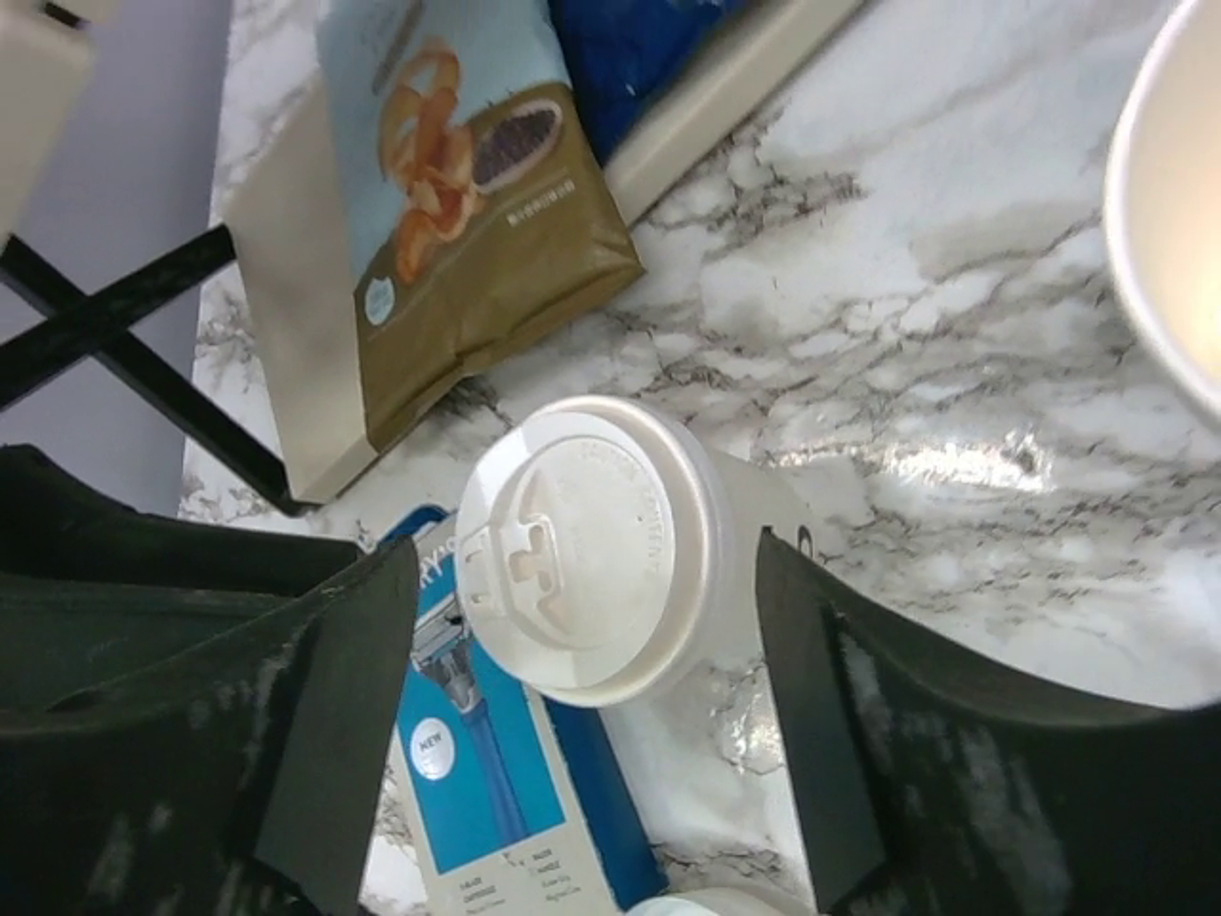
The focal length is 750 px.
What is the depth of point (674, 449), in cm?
19.7
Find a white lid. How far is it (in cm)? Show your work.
Position in the image: (582, 600)
Opposite edges: (538, 690), (632, 405)
Apparent size = √((632 − 538)² + (690 − 405)²) = 300 px
Actual size ≈ 8.3 cm
Depth = focal length × actual size / apparent size = 750 × 8.3 / 300 = 20.8 cm
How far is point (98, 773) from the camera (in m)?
0.058
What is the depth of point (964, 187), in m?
0.267
